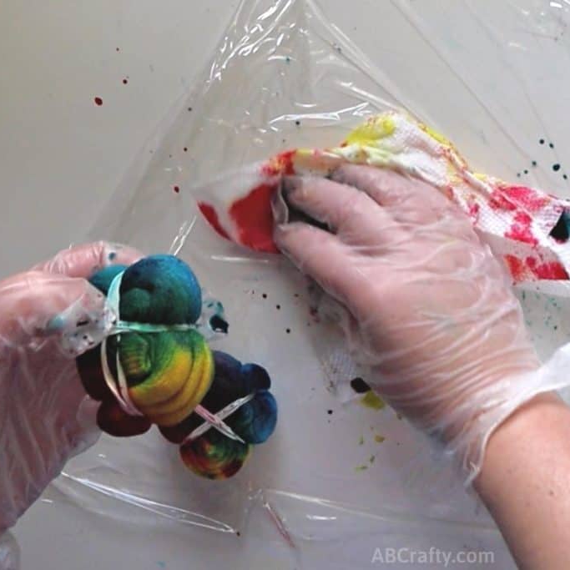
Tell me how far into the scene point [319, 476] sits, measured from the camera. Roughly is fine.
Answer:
77 centimeters
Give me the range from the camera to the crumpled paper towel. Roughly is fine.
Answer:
72 centimeters
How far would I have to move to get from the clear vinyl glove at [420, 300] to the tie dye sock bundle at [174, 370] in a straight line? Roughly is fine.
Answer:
16 centimeters
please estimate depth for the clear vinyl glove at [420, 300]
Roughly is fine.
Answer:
67 centimeters
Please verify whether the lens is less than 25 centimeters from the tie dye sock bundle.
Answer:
nope
